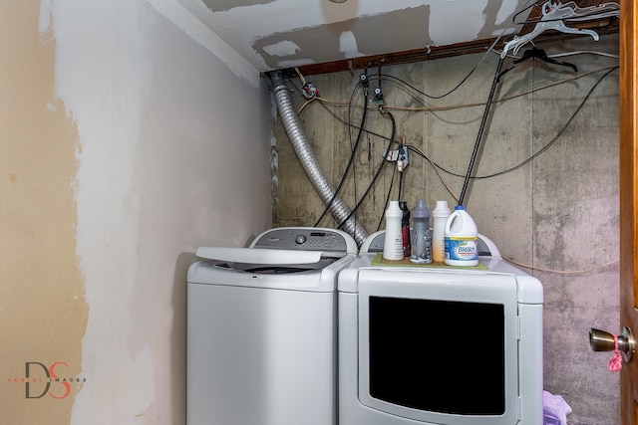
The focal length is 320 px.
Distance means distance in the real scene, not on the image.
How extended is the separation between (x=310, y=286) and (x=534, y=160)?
1.48m

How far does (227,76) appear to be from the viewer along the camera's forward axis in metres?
1.72

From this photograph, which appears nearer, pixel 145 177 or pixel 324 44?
pixel 145 177

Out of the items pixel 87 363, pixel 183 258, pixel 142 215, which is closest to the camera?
pixel 87 363

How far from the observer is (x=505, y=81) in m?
1.82

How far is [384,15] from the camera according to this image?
1.49 meters

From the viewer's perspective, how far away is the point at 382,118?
202 cm

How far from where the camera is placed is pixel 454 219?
1.30 meters

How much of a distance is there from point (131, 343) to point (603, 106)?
2.47 meters

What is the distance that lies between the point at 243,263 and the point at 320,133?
112cm

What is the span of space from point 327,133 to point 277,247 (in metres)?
0.85

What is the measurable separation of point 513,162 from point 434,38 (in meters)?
0.82

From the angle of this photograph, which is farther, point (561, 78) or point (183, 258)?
point (561, 78)

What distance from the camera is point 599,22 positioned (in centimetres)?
156

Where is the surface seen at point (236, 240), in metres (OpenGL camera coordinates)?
(-0.46, -0.16, -1.77)

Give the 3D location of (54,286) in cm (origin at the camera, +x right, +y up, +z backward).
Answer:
(-74, -21, -88)

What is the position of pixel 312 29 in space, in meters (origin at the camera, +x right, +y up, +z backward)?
(-0.03, 0.92, -1.60)

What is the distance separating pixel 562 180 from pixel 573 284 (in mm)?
560

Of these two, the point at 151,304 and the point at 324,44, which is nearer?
the point at 151,304

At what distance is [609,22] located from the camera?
5.08 ft

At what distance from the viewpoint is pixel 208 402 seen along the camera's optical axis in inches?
50.6

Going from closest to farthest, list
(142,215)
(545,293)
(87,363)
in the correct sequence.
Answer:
(87,363), (142,215), (545,293)

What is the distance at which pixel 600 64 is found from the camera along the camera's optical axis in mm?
1694
